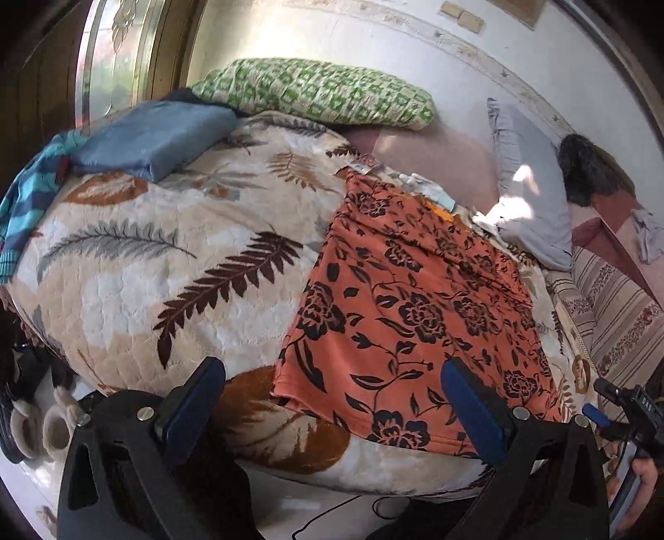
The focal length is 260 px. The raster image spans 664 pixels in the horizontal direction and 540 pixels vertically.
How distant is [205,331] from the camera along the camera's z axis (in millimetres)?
208

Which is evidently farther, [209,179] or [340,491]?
[209,179]

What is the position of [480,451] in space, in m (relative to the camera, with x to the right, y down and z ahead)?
(0.053, 0.059, 0.065)

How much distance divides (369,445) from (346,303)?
0.499ft

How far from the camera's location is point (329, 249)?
1.052 ft

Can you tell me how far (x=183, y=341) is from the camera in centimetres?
19.5

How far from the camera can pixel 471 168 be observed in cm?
64.2

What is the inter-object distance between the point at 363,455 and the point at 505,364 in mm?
267

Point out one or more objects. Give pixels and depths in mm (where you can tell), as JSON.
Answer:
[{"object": "folded blue cloth", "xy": [153, 137], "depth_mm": 308}, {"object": "grey pillow", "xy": [531, 182], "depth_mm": 551}, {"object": "green patterned pillow", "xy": [315, 91], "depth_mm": 506}, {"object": "striped teal garment", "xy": [25, 207]}]

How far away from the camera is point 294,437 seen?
191 mm

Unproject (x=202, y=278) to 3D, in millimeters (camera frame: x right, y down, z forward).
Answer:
(-132, -7, 238)

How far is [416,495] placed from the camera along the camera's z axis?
203 millimetres

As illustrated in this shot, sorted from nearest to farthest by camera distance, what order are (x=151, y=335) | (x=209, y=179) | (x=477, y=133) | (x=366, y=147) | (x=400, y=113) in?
(x=151, y=335) → (x=209, y=179) → (x=400, y=113) → (x=366, y=147) → (x=477, y=133)

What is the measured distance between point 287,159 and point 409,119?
0.359m

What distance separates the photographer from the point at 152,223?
0.258m

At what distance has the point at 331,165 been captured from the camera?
0.537 m

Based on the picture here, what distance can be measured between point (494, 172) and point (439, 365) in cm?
71.7

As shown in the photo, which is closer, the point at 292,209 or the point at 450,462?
the point at 450,462
